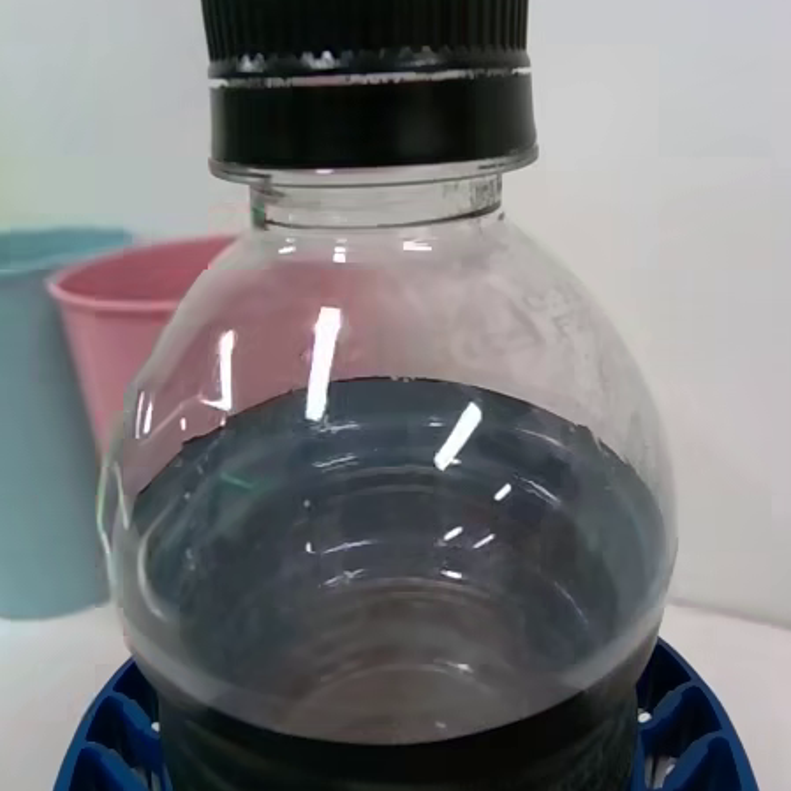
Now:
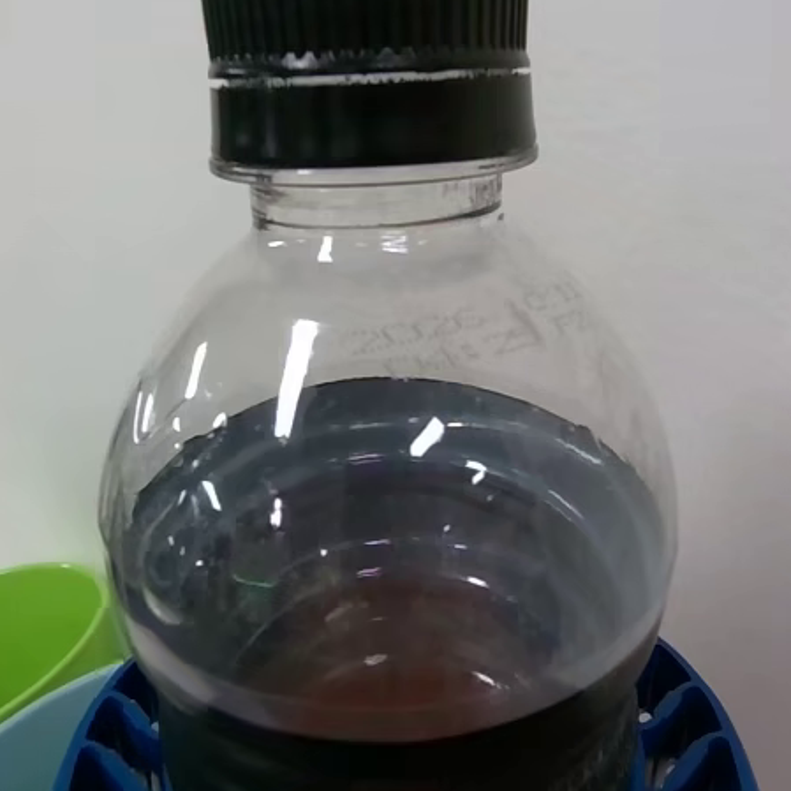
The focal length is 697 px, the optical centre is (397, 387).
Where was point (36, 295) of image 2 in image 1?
out of view
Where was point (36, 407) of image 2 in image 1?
out of view
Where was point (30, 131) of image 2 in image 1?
out of view
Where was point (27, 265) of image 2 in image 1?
out of view
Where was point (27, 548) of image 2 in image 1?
out of view
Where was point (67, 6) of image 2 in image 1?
out of view
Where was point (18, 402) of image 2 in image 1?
out of view
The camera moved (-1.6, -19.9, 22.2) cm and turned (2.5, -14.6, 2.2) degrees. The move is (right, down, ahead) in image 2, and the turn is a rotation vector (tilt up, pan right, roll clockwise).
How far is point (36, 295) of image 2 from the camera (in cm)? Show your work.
Same point in image 1: out of view, so can't triangulate
Estimated depth ≈ 36.0 cm
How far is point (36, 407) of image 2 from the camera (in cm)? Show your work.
Same point in image 1: out of view, so can't triangulate
Estimated depth ≈ 39.4 cm
